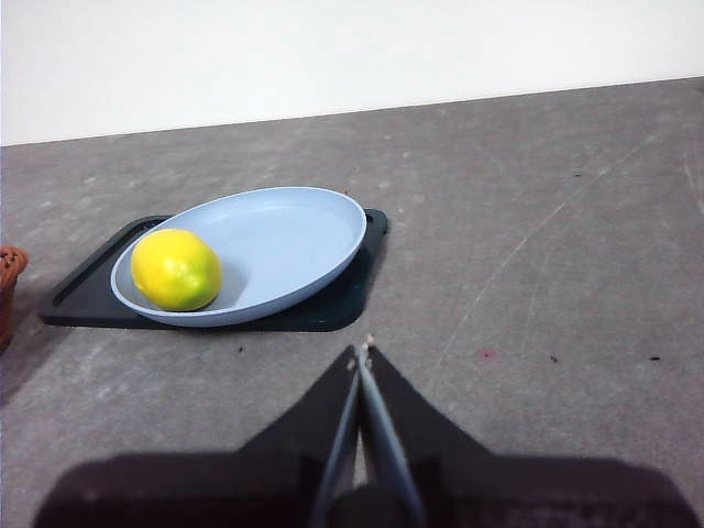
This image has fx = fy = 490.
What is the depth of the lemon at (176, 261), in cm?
35.1
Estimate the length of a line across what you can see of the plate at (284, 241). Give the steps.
Real size ≈ 19.0 cm
Edge pixels: (112, 290), (366, 226)
Size in pixels = √((366 − 112)² + (290 − 226)²) = 262 px
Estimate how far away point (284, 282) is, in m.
0.375
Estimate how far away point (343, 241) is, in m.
0.397
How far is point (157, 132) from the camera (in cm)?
83.6
